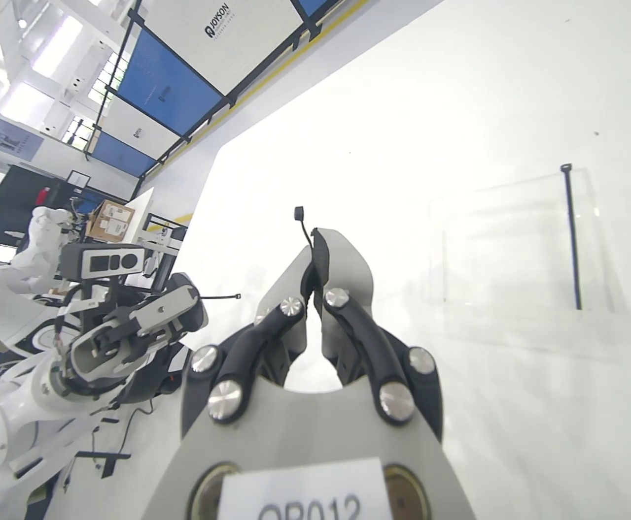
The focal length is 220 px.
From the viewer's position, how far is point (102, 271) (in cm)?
23.2

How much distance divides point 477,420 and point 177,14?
10.216 feet

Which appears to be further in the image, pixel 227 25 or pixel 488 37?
pixel 227 25

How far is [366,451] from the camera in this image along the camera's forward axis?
0.050 metres

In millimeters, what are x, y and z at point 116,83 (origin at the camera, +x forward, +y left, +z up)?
(2605, 2571, 1908)

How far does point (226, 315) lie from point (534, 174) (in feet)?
1.551

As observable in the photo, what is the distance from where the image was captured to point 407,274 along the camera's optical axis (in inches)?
9.19

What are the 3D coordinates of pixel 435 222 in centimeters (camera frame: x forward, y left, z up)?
(23.4, -11.0, 2.2)

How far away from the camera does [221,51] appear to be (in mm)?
2175

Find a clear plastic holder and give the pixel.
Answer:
(493,197)

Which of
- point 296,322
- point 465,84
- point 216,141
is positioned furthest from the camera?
point 216,141

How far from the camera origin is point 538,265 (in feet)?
0.555

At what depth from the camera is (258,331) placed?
75mm

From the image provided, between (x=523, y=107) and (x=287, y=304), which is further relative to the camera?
(x=523, y=107)

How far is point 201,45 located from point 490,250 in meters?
3.067

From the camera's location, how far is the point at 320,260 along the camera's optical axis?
110 millimetres

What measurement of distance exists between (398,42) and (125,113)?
411.7 cm

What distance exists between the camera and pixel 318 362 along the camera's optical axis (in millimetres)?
263
